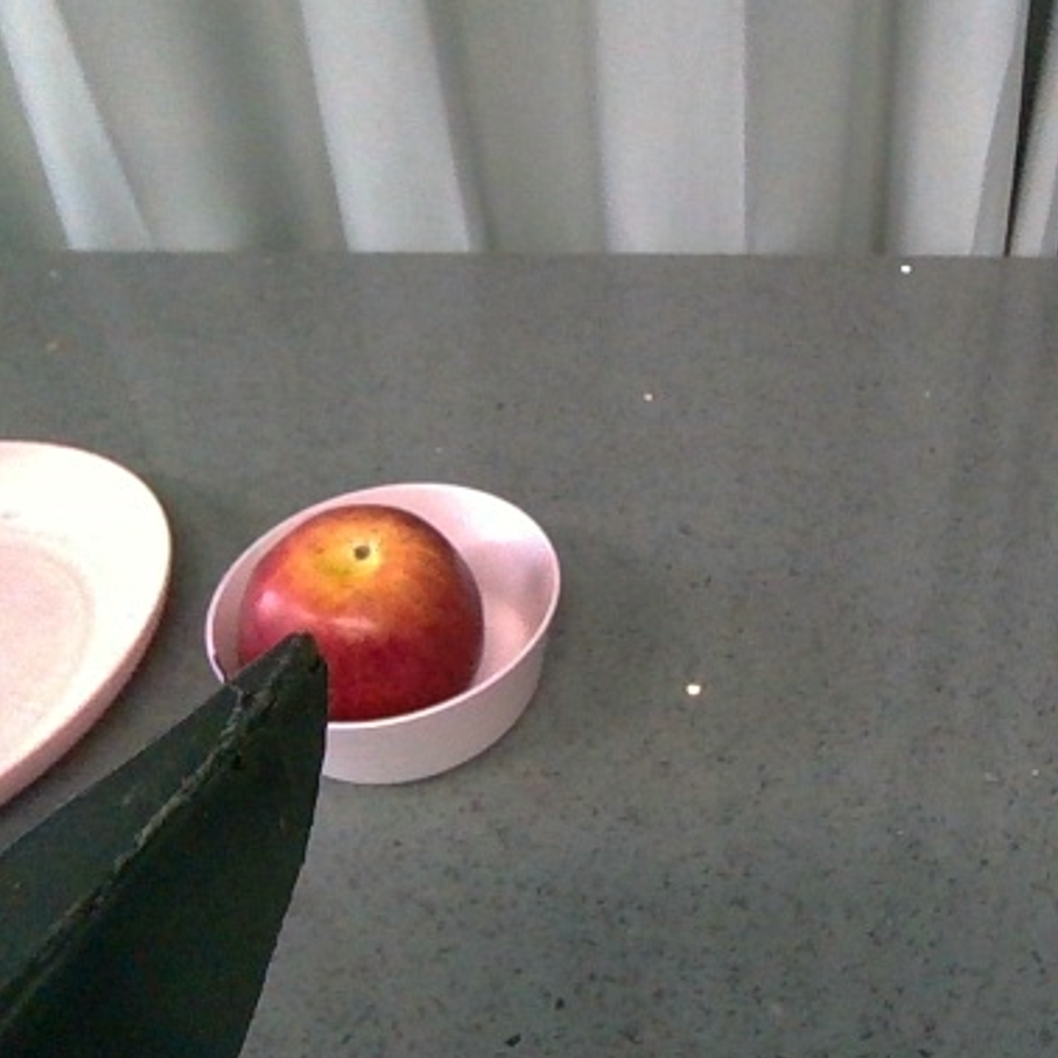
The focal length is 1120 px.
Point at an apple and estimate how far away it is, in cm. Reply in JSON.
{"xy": [362, 577], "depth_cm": 35.5}
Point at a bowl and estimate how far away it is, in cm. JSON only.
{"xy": [510, 555], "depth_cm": 41.9}
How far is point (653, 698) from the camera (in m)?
0.404
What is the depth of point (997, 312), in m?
0.658
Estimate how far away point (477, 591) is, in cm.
39.4
